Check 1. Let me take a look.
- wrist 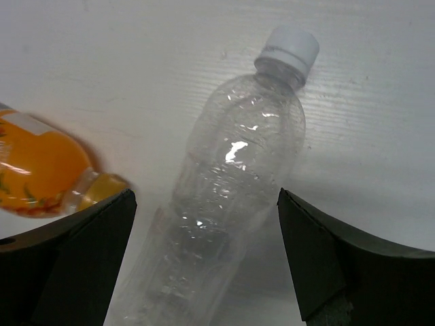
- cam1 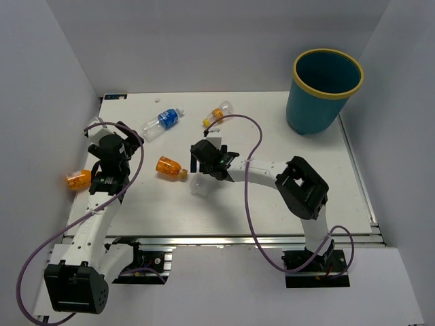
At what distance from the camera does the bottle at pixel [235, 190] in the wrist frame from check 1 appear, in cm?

19.5 centimeters

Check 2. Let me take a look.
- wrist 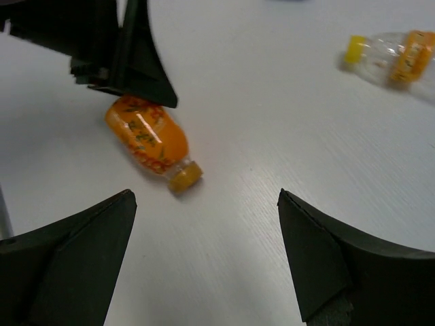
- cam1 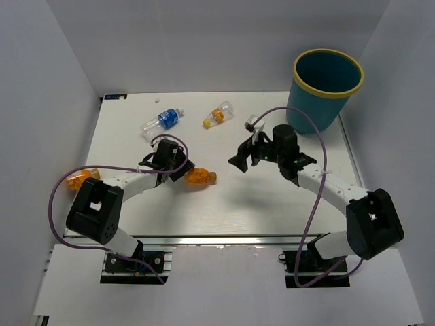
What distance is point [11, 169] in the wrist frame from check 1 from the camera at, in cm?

15.5 centimeters

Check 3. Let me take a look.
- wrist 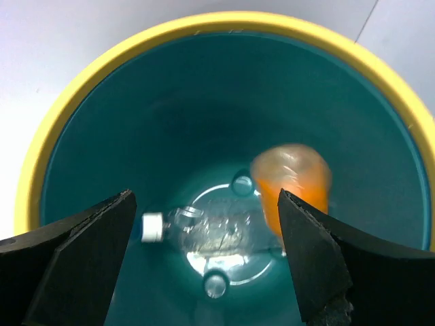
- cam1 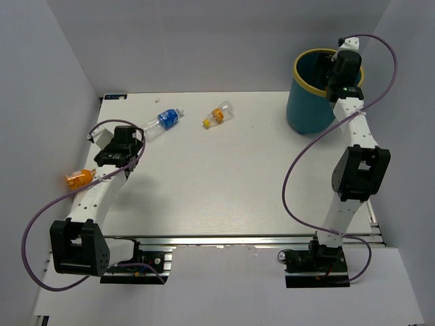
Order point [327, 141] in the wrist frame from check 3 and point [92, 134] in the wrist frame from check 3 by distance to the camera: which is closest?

Point [92, 134] in the wrist frame from check 3

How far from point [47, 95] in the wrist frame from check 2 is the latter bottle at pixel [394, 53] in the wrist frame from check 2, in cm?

47.3 centimeters

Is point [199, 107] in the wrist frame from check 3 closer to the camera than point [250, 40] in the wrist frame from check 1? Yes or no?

No

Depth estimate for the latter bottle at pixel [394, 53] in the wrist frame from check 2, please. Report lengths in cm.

30.9 centimeters

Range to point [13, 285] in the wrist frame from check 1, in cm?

6.1 centimeters

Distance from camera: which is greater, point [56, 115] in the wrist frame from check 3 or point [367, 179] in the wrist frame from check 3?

Point [367, 179] in the wrist frame from check 3

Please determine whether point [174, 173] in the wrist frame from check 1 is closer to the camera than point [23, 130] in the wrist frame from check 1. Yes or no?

No

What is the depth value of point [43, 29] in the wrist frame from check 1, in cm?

21.3 centimeters

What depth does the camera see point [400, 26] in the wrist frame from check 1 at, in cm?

16.8 centimeters

